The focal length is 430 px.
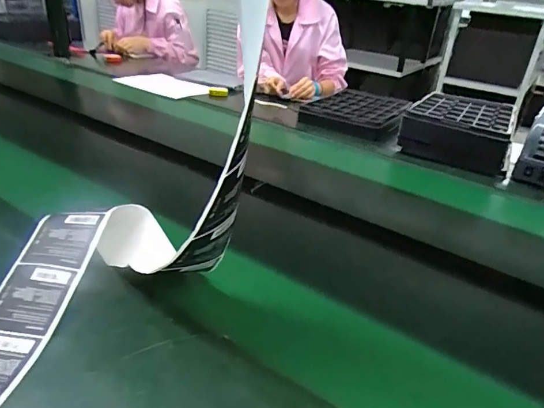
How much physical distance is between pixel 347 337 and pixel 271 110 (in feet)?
3.219

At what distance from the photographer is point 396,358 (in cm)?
45.5

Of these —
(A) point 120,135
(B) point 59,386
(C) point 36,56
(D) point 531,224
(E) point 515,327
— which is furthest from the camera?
(C) point 36,56

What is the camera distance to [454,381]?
0.438 metres

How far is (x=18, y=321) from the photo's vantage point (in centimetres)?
46.5

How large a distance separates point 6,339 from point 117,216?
0.729ft

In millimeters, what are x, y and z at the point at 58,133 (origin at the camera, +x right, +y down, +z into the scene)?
(-507, -167, 1024)

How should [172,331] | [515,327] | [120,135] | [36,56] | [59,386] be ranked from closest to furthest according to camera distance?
[59,386] < [172,331] < [515,327] < [120,135] < [36,56]

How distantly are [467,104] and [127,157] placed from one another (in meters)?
0.901

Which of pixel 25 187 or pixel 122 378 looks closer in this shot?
pixel 122 378

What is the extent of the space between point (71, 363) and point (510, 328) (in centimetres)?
56.1

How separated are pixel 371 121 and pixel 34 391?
991mm

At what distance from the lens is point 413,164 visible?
1.023 meters

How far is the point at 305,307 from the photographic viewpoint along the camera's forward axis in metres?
0.500

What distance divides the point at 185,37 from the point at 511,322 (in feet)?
6.687

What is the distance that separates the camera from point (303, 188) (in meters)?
0.975

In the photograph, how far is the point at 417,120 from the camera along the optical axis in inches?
39.42

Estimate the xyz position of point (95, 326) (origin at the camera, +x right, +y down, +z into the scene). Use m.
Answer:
(-0.195, 0.136, 0.476)

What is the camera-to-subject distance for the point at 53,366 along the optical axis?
426mm

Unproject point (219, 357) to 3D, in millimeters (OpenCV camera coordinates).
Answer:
(-53, 157, 438)

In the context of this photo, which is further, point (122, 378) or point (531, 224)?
point (531, 224)

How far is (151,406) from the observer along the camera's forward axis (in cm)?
39.1

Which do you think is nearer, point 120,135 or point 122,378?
point 122,378
